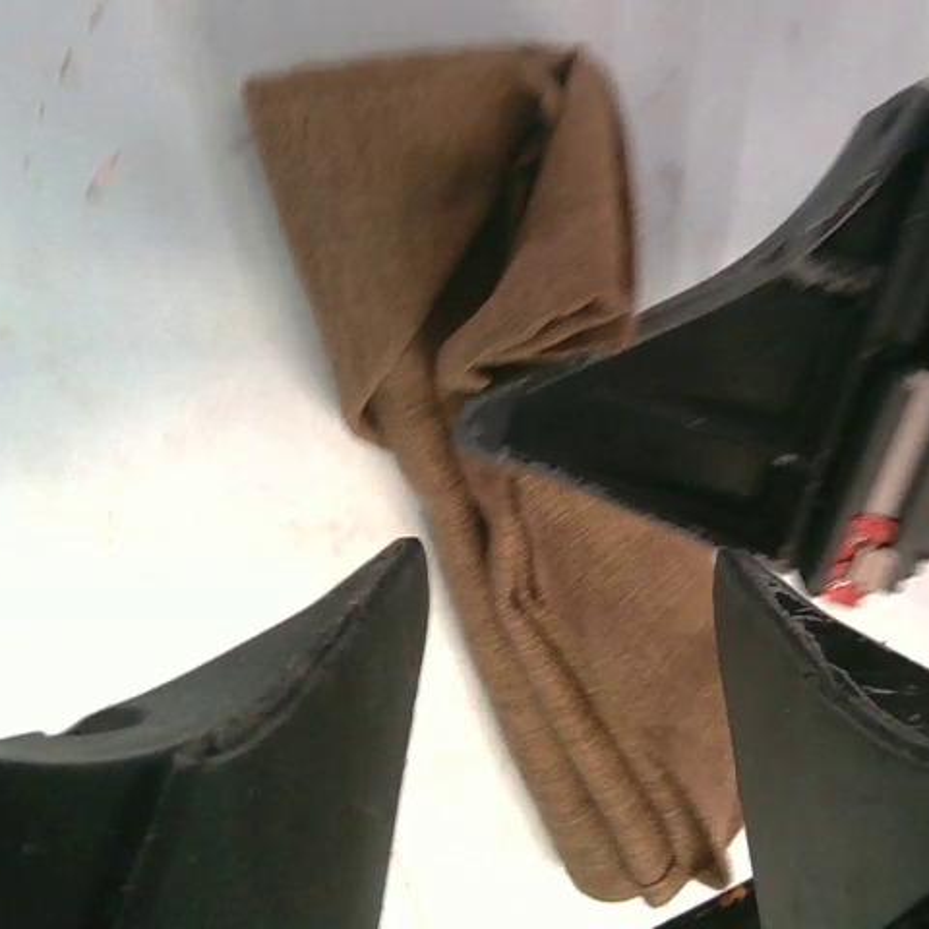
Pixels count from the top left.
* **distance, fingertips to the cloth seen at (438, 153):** 9.4 centimeters
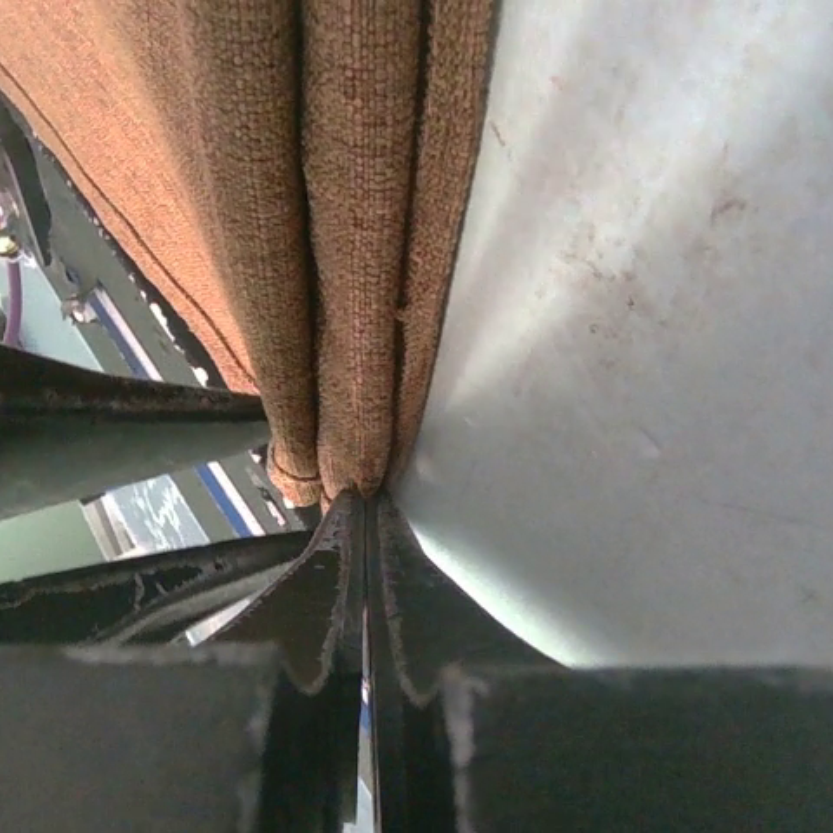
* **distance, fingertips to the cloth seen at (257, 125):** 8.2 centimeters
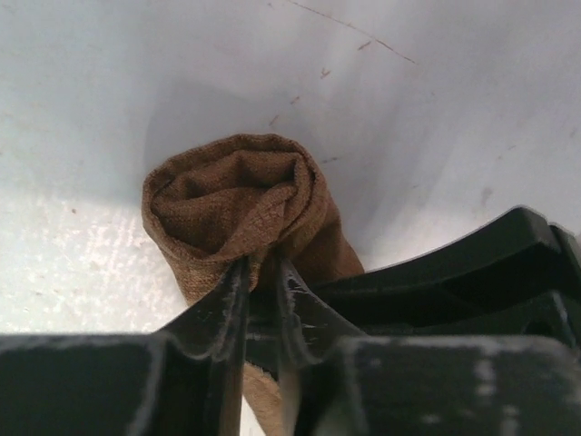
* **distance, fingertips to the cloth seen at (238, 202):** 2.8 centimeters
